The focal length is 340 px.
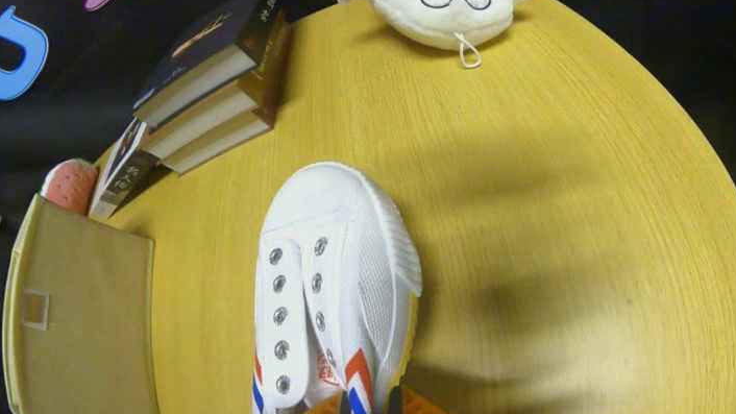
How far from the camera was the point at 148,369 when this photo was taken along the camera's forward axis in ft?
0.952

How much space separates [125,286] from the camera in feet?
1.033

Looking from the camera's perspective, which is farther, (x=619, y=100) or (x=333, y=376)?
(x=619, y=100)

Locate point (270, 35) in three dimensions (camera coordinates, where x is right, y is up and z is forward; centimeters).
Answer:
(-12.2, 25.6, 37.4)

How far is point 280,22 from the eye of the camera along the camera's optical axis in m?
0.419

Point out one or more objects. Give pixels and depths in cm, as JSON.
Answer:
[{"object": "wooden table", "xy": [585, 216], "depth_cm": 18.6}]

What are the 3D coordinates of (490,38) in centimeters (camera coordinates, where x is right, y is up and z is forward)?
(10.9, 18.5, 26.6)

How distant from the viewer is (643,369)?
12.6 centimetres

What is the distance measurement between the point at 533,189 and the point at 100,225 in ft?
1.431

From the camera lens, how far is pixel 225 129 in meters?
0.348

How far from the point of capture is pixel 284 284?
0.498ft

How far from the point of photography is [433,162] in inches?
9.96

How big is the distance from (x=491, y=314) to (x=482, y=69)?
24.0 centimetres

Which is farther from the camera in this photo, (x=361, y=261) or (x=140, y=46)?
(x=140, y=46)

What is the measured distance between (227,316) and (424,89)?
296 mm

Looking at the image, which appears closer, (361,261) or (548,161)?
(361,261)

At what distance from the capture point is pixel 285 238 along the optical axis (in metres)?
0.165

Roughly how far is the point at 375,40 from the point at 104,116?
77.0 cm
